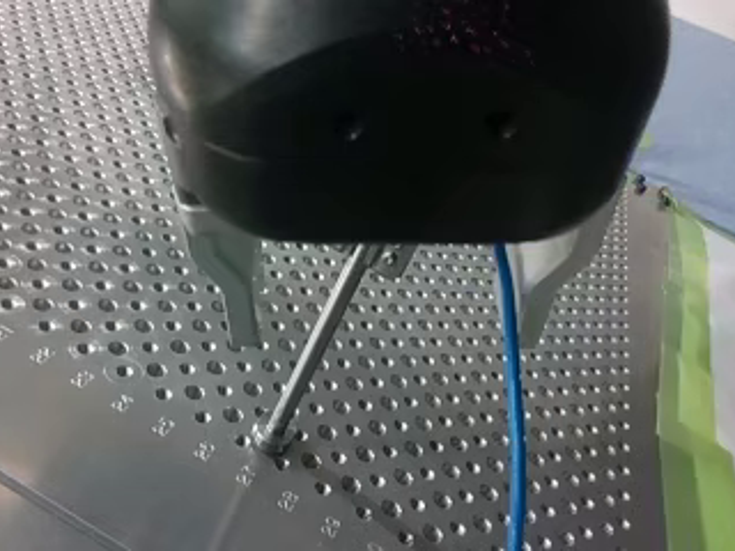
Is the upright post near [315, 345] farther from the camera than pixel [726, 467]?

no

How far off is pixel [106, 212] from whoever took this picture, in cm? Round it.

38 cm

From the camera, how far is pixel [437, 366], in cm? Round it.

39 cm

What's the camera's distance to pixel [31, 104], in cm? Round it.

44 cm

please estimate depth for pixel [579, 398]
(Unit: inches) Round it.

17 in

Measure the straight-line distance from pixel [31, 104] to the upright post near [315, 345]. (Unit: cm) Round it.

29 cm

